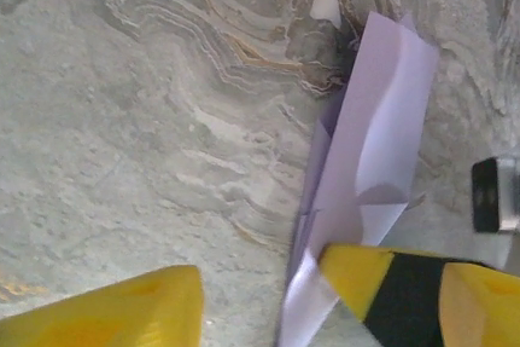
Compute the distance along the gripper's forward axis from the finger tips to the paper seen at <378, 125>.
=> approximately 16.1cm
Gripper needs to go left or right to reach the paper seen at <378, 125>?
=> right
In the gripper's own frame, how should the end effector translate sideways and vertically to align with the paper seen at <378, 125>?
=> 3.2cm right / 4.5cm down
